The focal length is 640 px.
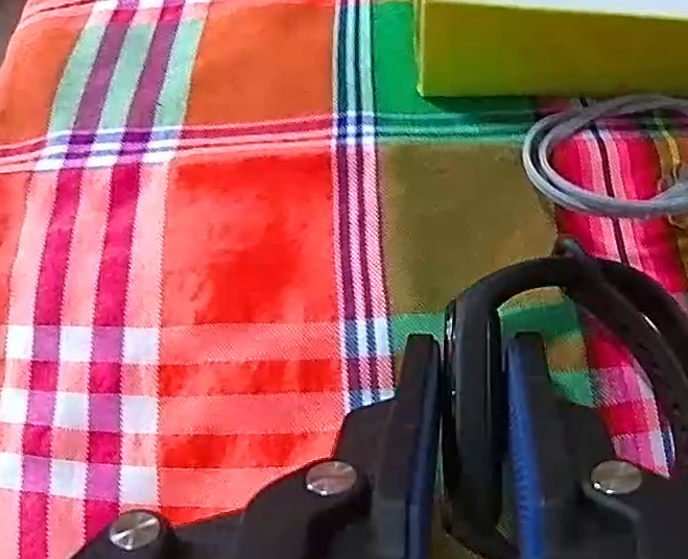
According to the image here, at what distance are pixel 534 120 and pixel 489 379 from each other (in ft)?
0.26

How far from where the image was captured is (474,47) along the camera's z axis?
14.5 cm

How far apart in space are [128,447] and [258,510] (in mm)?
68

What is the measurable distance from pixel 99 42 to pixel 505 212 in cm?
13.5

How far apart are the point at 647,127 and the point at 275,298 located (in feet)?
0.34

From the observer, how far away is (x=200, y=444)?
0.430ft

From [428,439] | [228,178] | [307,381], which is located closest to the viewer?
[428,439]

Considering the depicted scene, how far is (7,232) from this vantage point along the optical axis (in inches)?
6.14

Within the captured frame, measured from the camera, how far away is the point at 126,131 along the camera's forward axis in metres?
0.17

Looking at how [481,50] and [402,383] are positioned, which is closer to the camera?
[402,383]

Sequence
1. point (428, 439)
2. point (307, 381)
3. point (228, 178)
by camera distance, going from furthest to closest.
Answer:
point (228, 178)
point (307, 381)
point (428, 439)

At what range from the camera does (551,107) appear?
0.521ft

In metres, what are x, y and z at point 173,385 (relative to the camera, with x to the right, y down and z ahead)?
(-0.038, 0.024, 0.136)

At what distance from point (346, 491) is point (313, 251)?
76 millimetres

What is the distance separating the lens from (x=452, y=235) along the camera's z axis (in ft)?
0.48

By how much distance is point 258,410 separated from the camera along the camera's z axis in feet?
0.44

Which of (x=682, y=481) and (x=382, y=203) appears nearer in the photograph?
(x=682, y=481)

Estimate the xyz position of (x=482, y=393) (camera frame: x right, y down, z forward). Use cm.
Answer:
(2.3, 2.0, 10.7)

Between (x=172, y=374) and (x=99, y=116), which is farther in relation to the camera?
(x=99, y=116)

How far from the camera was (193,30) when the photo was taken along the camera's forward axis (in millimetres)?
181

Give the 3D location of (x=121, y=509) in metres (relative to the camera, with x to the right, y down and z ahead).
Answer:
(-0.049, 0.050, 0.126)

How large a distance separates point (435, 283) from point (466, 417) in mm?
42

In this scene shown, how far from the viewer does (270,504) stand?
76 millimetres
